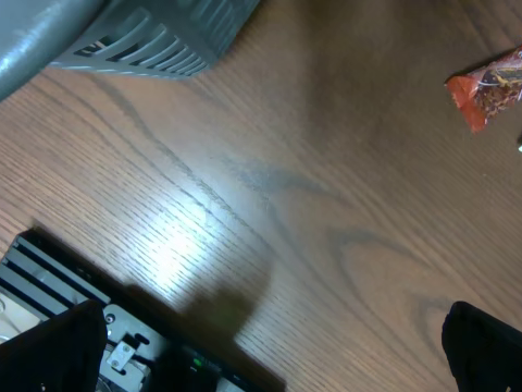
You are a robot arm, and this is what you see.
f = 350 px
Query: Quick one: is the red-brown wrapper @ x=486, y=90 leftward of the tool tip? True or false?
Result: False
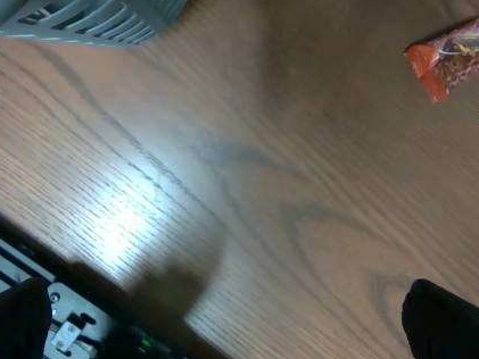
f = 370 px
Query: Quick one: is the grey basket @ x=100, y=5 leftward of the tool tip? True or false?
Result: True
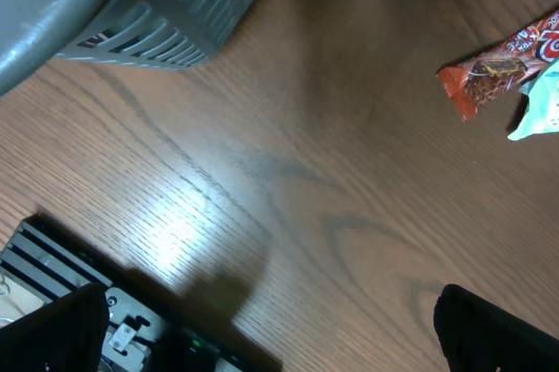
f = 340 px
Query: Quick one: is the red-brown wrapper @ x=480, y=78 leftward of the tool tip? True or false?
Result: False
